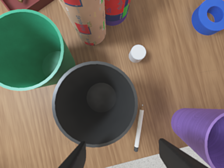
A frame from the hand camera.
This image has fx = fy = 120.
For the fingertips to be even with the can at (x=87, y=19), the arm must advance 1.6 in.
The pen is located 4.9 in from the end effector's fingertips.
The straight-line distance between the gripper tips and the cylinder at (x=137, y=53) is 6.1 in.
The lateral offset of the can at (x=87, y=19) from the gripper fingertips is 1.5 in to the left.
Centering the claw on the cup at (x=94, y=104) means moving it 1.5 in to the left and 0.8 in up.
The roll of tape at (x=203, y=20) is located 10.4 in from the end effector's fingertips.
